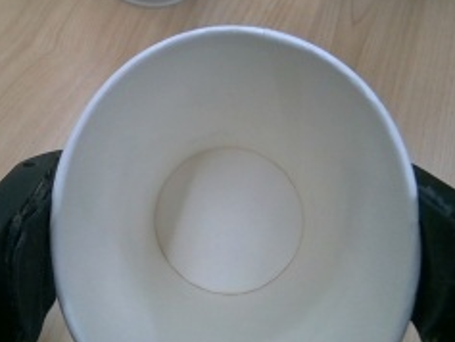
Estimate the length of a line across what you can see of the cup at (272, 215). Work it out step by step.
Real size ~ 6.9 cm
Edges: (52, 215), (415, 215)
Apparent size = 415 - 52 = 363 px
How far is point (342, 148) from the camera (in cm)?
9.3
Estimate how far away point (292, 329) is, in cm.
9.4
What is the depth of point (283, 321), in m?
0.098
